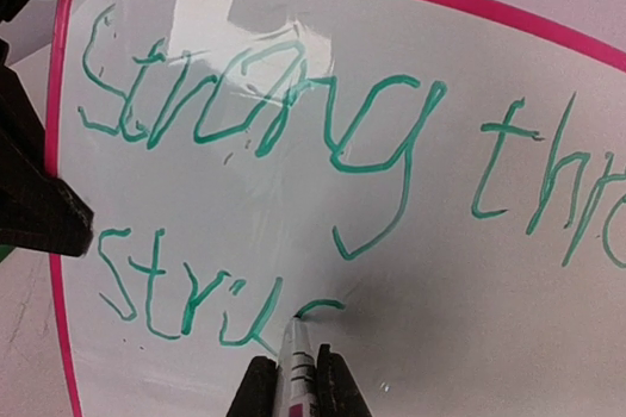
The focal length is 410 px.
[INFO] the marker at (298, 346) horizontal offset from tool tip (centimetres; count left as positive): +0.1
[INFO] the marker at (298, 346) forward separation from the gripper tips along the gripper's pointing direction (centimetres): 0.9
